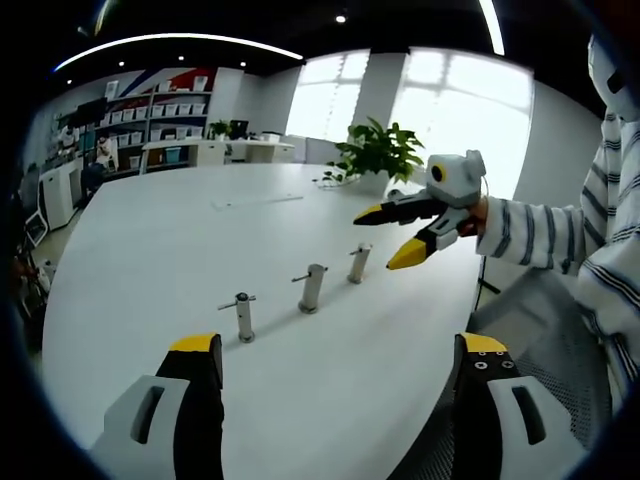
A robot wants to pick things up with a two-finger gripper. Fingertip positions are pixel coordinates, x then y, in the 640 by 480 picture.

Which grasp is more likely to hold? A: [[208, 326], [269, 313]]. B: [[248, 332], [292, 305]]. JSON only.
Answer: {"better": "A", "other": "slips"}

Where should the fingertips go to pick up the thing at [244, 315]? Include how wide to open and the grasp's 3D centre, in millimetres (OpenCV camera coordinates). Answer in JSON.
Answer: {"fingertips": [[225, 338], [261, 305]], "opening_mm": 57, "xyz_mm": [-89, 75, 187]}

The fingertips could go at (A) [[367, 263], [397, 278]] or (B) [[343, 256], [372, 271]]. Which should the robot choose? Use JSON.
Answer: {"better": "B", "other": "finger_hits_object"}

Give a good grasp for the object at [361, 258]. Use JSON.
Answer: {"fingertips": [[348, 258], [370, 266]]}

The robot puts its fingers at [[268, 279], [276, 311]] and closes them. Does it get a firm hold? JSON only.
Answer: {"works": false, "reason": "misses"}

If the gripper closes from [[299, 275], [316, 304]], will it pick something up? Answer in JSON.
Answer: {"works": true}

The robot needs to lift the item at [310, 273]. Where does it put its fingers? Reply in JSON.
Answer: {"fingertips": [[274, 295], [338, 287]]}

